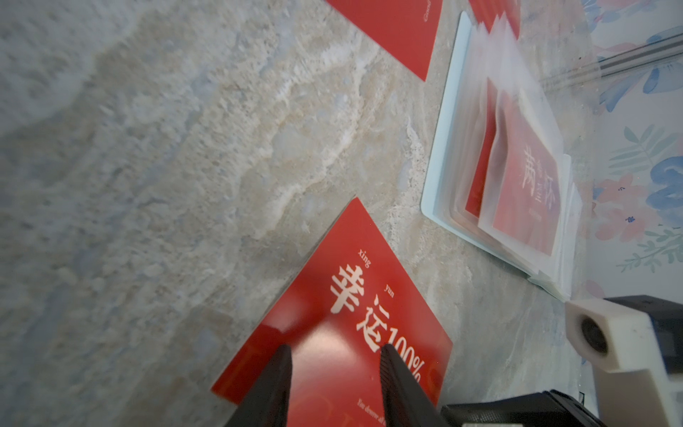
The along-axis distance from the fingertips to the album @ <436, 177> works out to 0.090m.
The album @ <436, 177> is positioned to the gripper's right.
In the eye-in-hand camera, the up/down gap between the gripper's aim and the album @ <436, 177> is 0.039m up.
